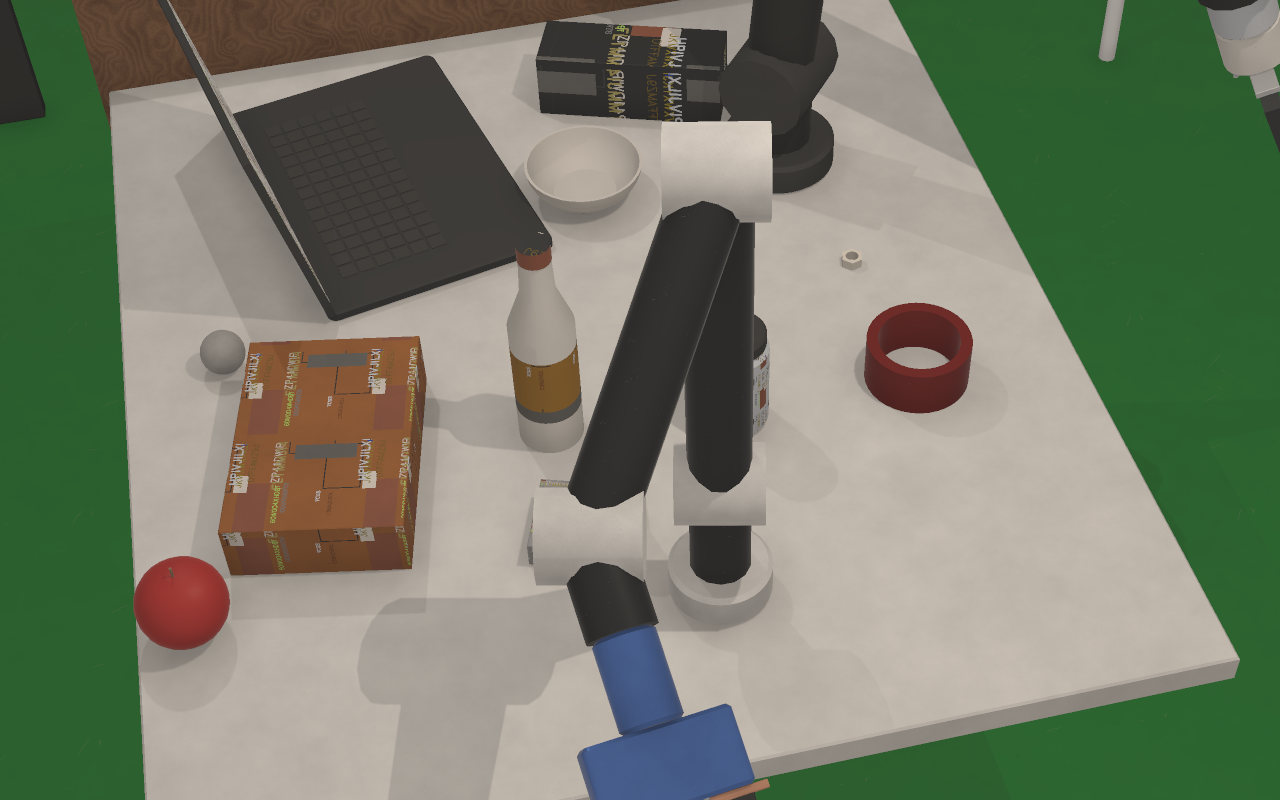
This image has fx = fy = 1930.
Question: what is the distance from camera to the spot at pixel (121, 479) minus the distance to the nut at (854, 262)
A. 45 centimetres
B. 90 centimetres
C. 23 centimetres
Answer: B. 90 centimetres

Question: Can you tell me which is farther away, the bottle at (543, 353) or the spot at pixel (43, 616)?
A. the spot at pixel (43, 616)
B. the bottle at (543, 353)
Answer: A. the spot at pixel (43, 616)

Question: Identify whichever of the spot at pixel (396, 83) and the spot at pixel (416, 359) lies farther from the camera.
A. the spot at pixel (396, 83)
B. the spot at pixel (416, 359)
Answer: A. the spot at pixel (396, 83)

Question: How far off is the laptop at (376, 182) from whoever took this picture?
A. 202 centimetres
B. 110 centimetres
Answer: A. 202 centimetres

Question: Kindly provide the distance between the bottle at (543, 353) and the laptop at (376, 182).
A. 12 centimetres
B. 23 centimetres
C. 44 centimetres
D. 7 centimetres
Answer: C. 44 centimetres

